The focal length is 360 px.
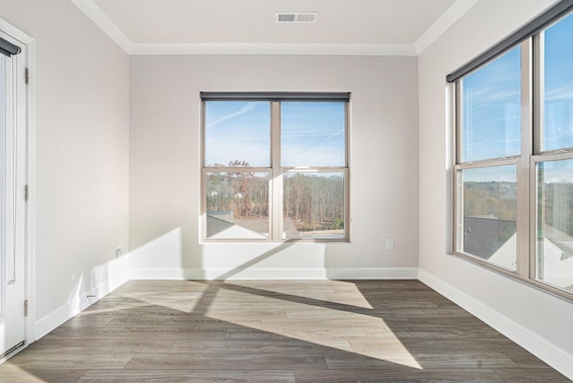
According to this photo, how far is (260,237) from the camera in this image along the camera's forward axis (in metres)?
4.46

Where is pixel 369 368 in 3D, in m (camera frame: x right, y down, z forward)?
(0.51, 1.09, 2.28)

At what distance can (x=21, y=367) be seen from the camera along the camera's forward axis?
7.14 ft

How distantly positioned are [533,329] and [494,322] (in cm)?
41

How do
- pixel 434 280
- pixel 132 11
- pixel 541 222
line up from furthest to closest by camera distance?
pixel 434 280 → pixel 132 11 → pixel 541 222

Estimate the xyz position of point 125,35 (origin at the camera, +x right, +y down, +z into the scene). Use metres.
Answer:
(-1.78, -1.71, 3.93)

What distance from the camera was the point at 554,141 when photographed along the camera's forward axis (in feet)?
8.08

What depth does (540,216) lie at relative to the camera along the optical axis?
8.46 feet

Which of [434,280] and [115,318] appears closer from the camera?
[115,318]

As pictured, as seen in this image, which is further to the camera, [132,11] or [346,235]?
[346,235]

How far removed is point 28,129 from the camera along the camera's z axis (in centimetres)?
246

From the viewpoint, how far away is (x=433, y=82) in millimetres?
4012

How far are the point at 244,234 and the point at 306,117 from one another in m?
1.62

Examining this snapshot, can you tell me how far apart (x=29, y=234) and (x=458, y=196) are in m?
3.71

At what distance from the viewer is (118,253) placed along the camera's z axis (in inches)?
156

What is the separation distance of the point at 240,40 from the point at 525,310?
3658mm

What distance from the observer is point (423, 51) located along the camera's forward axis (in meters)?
4.22

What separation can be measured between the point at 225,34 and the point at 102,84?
1.39 meters

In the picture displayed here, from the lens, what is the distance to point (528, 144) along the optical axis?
2.64m

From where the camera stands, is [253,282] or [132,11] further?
[253,282]

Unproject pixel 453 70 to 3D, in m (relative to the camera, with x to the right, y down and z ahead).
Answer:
(1.62, -1.18, 3.61)

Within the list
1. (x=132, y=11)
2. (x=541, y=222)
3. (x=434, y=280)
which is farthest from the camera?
(x=434, y=280)

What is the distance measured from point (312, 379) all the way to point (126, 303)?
2.09m
